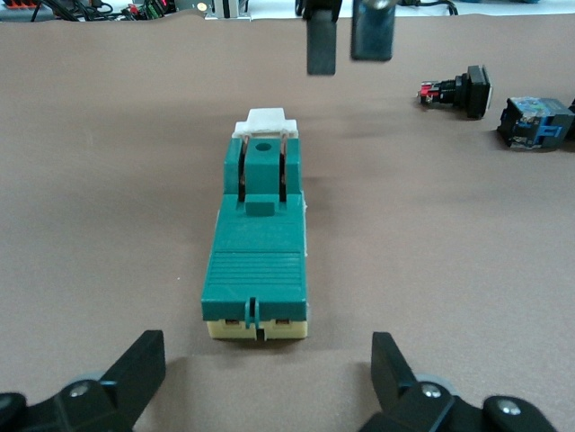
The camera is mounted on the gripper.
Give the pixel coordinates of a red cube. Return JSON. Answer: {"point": null}
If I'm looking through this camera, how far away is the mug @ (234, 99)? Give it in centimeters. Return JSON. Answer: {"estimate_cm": null}
Which is nearer to us in this shot, the surface at (432, 159) or the load switch @ (259, 244)? Return JSON. Answer: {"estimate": "load switch @ (259, 244)"}
Give me the depth of the surface at (264, 355). Give it in centimeters. Return JSON. Answer: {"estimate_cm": 15.1}
I'd like to know the distance between the surface at (386, 22) and the surface at (97, 362). Give it in centimeters. Return JSON. Answer: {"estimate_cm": 23.3}
